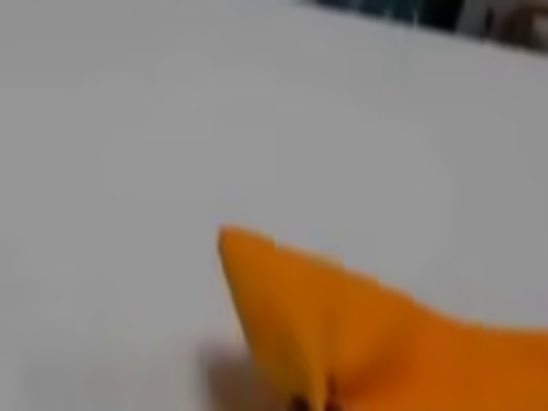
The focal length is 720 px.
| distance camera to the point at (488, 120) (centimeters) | 56.0 |
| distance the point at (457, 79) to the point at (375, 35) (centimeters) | 7.9 |
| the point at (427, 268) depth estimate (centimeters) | 39.3 |
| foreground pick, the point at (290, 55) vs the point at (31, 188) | point at (31, 188) |
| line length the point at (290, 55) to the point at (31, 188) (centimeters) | 25.2 |
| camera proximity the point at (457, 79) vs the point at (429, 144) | point at (429, 144) |
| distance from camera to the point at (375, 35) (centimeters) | 61.6 |
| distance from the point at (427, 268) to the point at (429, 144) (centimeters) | 13.4 |
